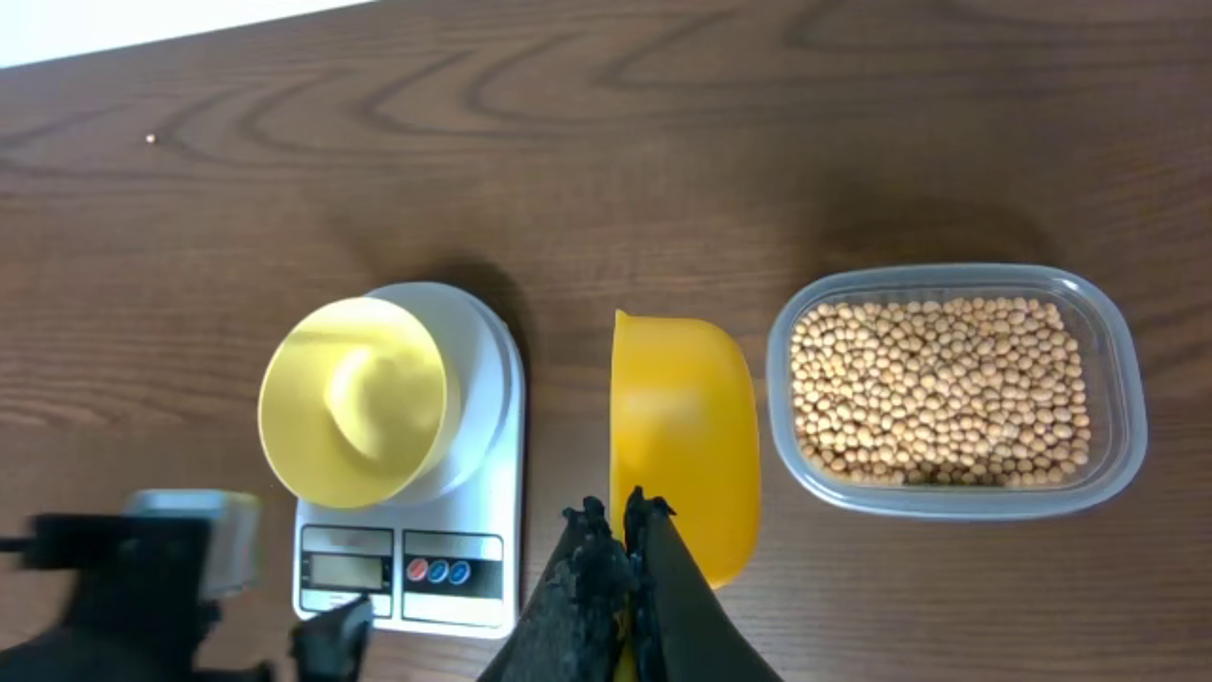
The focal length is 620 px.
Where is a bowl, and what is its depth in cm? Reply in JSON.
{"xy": [356, 396], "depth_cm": 39.1}
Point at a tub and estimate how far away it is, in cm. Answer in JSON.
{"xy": [1120, 379], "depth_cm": 27.5}
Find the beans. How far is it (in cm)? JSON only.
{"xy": [940, 387], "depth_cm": 30.7}
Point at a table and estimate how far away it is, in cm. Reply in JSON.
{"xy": [230, 190], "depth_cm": 50.4}
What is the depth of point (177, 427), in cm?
46.6
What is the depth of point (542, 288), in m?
0.425
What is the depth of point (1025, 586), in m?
0.328
